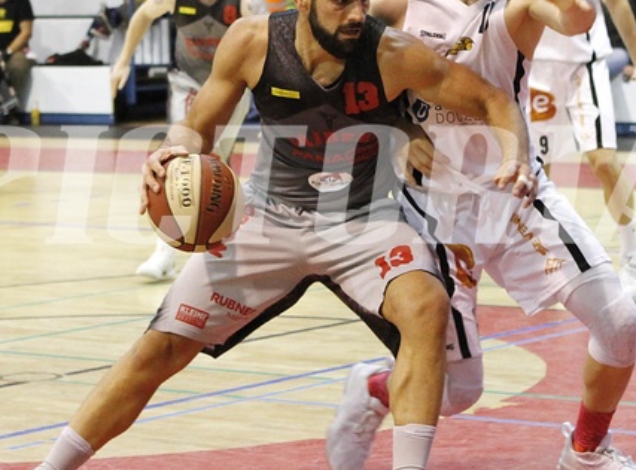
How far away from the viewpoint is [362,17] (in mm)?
4898

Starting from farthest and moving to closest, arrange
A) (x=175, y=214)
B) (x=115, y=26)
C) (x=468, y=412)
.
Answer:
(x=115, y=26), (x=468, y=412), (x=175, y=214)

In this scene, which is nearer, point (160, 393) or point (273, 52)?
point (273, 52)

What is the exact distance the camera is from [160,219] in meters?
4.80

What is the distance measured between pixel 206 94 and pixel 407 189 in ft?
2.57

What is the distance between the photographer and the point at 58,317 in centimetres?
857

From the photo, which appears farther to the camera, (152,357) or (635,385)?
(635,385)

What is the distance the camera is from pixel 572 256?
16.9 ft

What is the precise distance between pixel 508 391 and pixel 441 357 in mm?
1972

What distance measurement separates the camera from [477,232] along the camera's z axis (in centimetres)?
533

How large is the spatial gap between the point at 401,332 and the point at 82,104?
15.8 meters

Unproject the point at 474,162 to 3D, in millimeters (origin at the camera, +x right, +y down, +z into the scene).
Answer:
(503, -232, 5484)

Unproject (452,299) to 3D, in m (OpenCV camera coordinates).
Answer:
(0.41, 0.20, 5.21)

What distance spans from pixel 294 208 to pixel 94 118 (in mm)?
15452

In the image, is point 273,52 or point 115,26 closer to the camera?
point 273,52

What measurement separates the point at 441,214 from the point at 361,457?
0.80 m

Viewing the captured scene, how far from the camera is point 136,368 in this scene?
495 cm

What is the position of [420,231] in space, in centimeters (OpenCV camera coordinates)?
(32, -1, 524)

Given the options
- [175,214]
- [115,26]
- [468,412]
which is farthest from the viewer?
[115,26]

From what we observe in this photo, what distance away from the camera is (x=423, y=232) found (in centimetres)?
524

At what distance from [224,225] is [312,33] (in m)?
0.63

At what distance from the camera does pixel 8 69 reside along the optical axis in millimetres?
20550

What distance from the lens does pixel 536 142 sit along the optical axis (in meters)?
8.64
